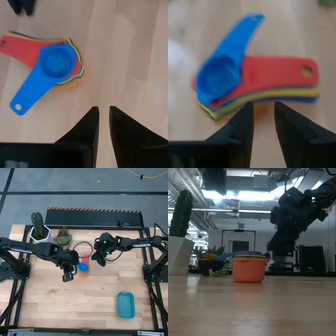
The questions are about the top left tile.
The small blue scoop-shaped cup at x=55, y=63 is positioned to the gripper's left.
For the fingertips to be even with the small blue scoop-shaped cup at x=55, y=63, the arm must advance 14 centimetres.
